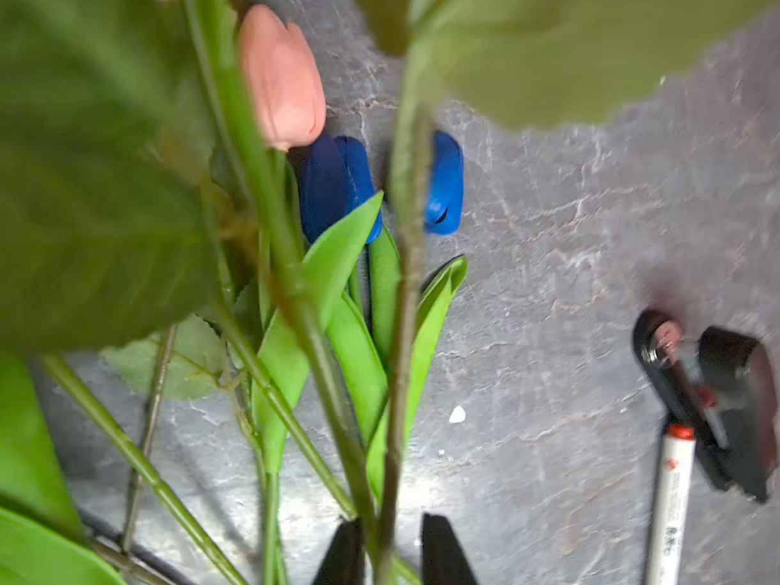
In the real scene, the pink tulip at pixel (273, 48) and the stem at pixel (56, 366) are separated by 5 inches, point to point.
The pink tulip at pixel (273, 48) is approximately 1 inch in width.
